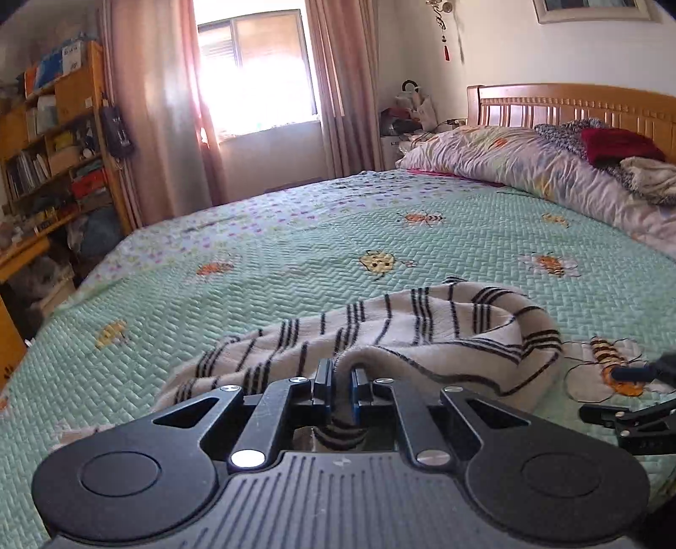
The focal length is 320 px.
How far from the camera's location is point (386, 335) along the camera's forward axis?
14.29 inches

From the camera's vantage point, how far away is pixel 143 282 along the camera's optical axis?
2.481ft

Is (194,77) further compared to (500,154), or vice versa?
(194,77)

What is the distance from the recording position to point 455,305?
387 mm

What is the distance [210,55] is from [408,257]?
248.5cm

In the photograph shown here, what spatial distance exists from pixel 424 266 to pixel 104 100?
2.38 m

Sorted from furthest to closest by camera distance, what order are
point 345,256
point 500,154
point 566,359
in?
1. point 500,154
2. point 345,256
3. point 566,359

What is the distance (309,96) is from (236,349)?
8.390 ft

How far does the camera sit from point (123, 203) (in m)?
1.77

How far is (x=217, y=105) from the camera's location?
6.620ft

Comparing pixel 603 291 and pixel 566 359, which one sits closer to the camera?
pixel 566 359

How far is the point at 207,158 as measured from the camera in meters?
2.09

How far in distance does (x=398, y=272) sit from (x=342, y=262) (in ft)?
0.43

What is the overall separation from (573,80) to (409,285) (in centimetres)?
162.4

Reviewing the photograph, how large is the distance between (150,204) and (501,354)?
2423 mm

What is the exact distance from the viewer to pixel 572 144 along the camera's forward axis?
0.79m

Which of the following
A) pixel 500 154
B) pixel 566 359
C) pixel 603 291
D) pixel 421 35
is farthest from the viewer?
pixel 421 35

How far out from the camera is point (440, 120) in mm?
2264

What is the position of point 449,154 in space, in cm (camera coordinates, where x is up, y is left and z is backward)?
(69.2, -52.8, -140.0)

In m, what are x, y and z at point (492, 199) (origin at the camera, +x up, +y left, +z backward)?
(0.330, -0.524, -0.990)

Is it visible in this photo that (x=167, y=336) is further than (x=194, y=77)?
No

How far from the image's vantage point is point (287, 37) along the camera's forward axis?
6.576 feet

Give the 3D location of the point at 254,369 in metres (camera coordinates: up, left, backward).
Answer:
(-0.079, 0.093, -0.313)
